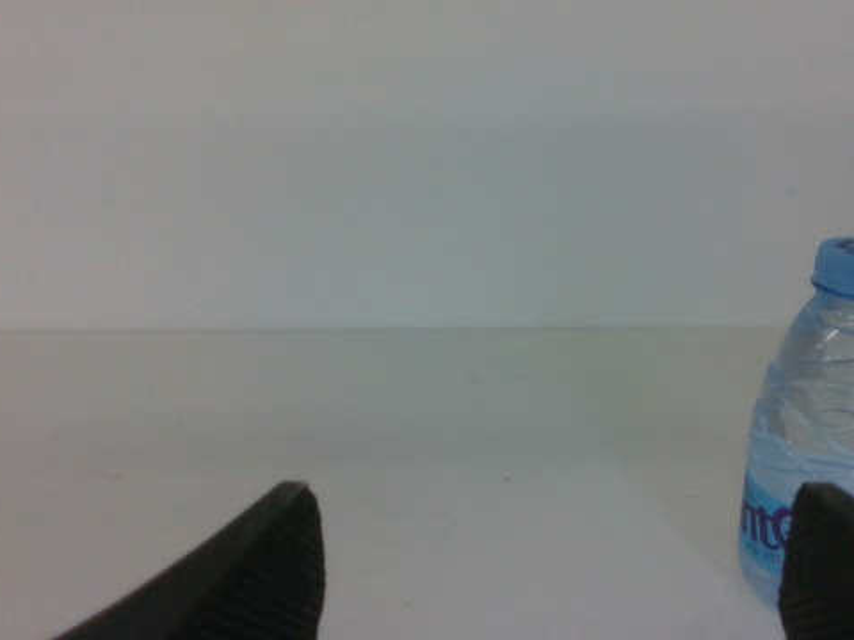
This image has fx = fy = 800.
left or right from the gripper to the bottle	Right
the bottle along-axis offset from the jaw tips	0.183 meters
